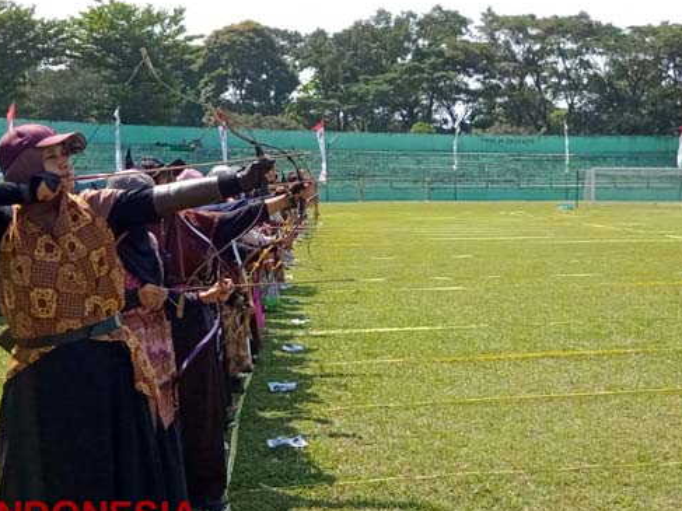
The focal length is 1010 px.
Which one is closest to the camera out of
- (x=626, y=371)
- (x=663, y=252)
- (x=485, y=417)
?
(x=485, y=417)

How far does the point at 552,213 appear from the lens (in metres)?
37.6

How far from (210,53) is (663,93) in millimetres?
29164

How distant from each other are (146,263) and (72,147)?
92cm

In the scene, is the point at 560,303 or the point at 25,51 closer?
the point at 560,303

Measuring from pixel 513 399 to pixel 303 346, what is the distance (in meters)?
2.89

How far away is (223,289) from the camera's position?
4.97m

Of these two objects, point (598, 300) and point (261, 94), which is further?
point (261, 94)

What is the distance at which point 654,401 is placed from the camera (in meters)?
7.11

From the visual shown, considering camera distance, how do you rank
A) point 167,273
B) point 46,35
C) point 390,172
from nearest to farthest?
point 167,273
point 46,35
point 390,172

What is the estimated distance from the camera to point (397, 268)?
16991mm

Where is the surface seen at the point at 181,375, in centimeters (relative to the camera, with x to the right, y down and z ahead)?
(-81, 61, 511)

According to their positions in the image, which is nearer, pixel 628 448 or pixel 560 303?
pixel 628 448

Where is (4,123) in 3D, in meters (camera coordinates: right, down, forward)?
(-14.81, -5.80, 43.99)

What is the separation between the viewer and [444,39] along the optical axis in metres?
67.7

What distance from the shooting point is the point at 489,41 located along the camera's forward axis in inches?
2699

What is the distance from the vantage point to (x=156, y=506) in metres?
3.60

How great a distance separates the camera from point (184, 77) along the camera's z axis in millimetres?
46851

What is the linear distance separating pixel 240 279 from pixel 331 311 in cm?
579

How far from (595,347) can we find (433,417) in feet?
10.0

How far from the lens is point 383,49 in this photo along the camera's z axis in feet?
231

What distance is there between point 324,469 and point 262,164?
8.29 ft

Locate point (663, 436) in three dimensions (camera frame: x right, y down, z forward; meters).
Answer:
(1.97, 1.10, 6.19)
